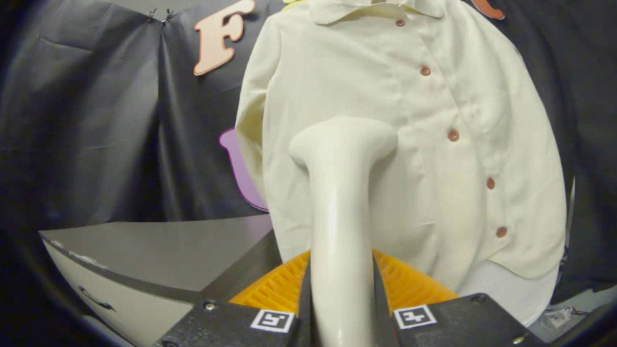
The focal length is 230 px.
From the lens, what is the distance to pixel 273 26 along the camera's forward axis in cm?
30.1

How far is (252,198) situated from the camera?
0.706 m

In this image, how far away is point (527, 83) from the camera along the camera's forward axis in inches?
8.16

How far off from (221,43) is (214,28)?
10.9 cm

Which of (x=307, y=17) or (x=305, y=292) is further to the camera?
(x=307, y=17)

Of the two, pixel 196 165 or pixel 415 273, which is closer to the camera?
pixel 415 273

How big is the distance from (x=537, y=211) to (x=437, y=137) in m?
0.193

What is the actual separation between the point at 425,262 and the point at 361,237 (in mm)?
159

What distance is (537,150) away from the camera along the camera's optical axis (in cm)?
20.2

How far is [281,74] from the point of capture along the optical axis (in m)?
0.279

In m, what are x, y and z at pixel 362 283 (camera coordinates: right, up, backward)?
(0.024, -0.064, -0.104)

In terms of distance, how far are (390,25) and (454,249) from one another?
0.356 metres

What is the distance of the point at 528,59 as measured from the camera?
45.9 cm

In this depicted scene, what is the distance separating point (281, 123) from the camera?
27.2 centimetres

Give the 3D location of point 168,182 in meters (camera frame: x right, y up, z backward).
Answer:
(-0.452, -0.042, -0.656)

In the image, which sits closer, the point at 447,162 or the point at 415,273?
the point at 415,273

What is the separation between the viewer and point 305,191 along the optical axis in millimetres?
253

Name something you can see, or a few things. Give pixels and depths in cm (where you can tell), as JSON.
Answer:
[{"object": "garment steamer", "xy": [339, 229], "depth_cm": 12.7}, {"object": "black cloth wall", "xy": [89, 114]}, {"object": "grey-topped white cabinet", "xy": [154, 254]}, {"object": "cream button-up shirt", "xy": [412, 129], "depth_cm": 24.3}]
